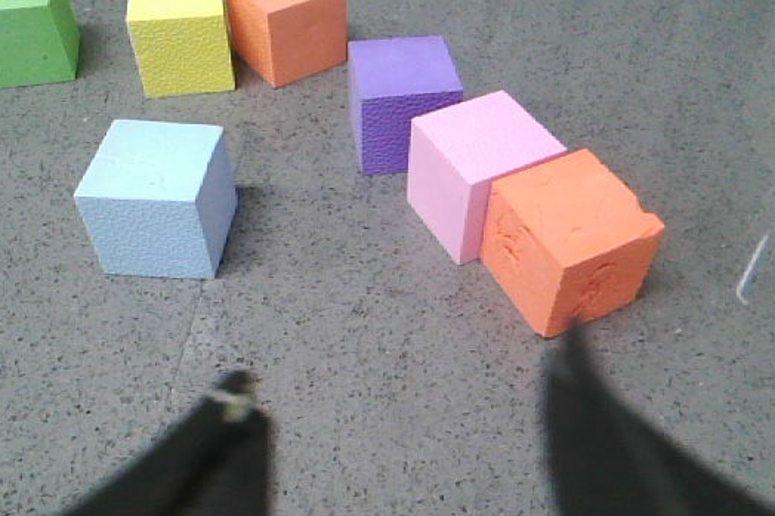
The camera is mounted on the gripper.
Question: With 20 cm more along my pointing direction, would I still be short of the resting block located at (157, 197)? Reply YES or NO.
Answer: YES

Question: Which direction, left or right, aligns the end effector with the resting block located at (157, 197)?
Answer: left

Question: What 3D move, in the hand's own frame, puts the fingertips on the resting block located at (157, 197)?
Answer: 11.6 cm left, then 4.4 cm down, then 23.6 cm forward

